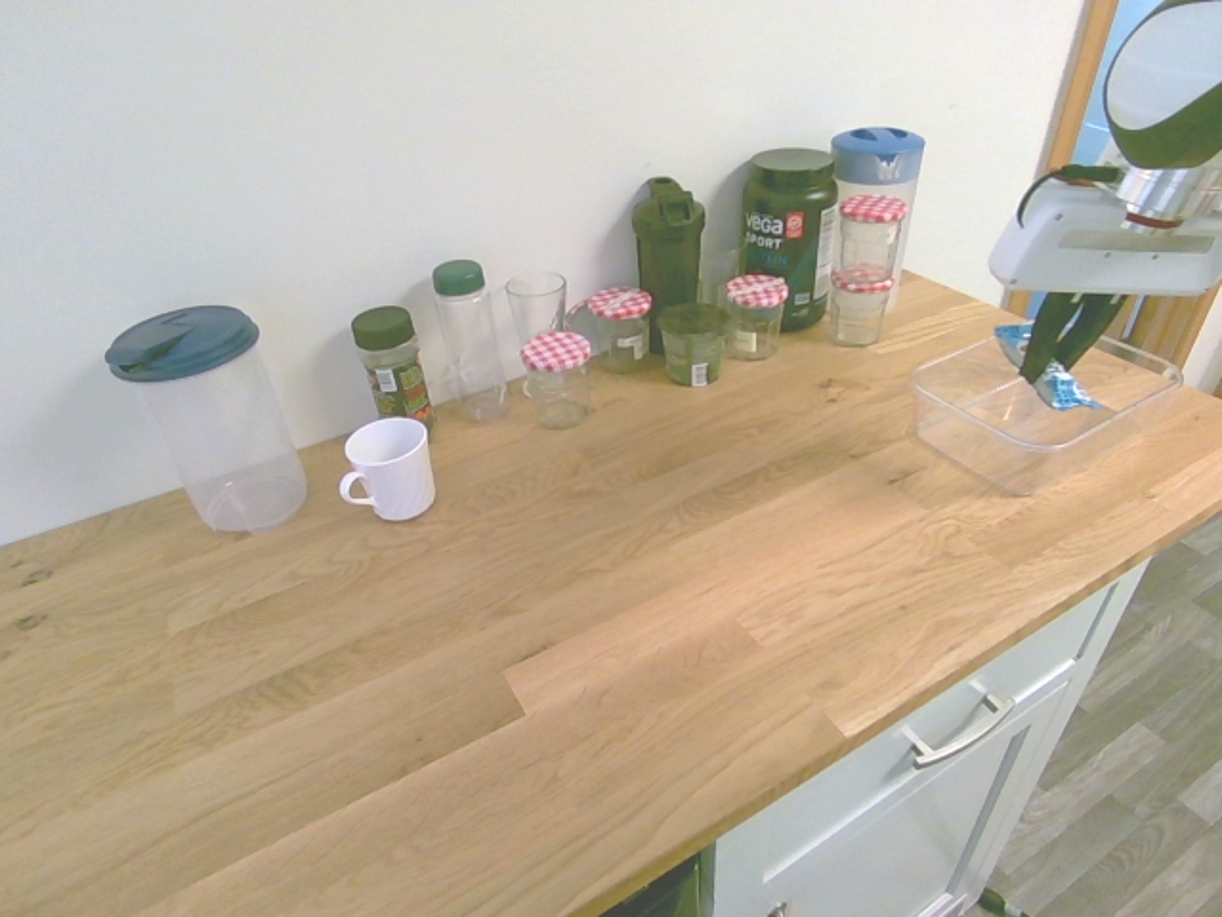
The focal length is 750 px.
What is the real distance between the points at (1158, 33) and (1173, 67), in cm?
2.7
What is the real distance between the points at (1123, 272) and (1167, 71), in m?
0.220
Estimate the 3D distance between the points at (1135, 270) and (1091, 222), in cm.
7.3
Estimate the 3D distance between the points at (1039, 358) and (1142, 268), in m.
0.103
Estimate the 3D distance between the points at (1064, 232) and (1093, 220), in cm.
2.2
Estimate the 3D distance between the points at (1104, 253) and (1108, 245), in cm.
0.6
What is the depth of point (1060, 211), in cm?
56.5
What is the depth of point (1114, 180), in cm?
56.7
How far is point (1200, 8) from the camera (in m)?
0.414
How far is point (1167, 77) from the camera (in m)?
0.425
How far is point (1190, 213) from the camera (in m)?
0.551
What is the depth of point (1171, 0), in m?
0.435
